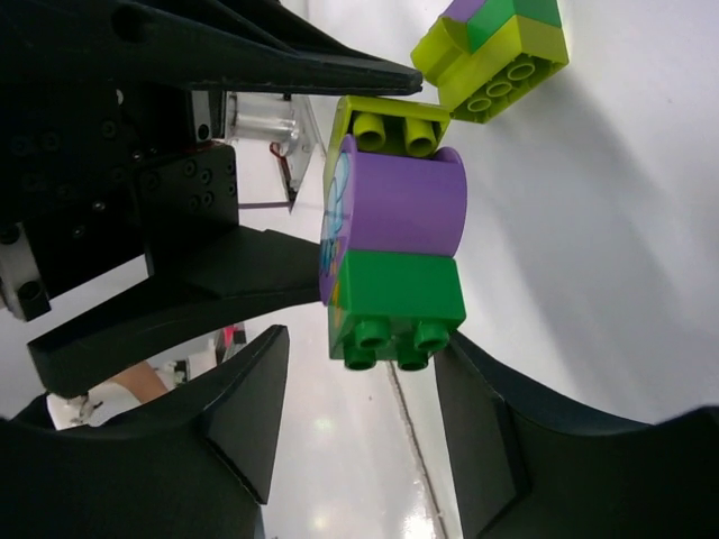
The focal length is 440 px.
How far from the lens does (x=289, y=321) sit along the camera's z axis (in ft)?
2.03

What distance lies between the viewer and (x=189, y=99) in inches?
6.57

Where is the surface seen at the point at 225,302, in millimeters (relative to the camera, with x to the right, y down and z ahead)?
(-50, 10, 156)

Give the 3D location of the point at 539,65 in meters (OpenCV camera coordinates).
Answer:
(0.084, -0.103, 0.215)

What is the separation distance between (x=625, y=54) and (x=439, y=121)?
0.12 m

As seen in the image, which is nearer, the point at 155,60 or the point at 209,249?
the point at 155,60

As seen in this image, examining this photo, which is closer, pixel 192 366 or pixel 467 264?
pixel 467 264

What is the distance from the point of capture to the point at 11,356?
1.33 m

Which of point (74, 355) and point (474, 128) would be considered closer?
point (74, 355)

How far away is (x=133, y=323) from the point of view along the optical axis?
14.4 centimetres

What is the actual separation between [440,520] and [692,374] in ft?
0.71

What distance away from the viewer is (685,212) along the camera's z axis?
167mm

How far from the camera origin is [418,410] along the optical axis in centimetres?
33.8

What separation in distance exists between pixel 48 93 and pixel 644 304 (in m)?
0.22

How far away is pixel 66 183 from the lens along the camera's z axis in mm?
129

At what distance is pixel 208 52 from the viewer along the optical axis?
0.375 ft

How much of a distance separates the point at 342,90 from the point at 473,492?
0.11 metres

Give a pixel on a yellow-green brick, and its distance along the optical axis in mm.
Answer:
[388, 118], 131 mm

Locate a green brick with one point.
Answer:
[393,292]
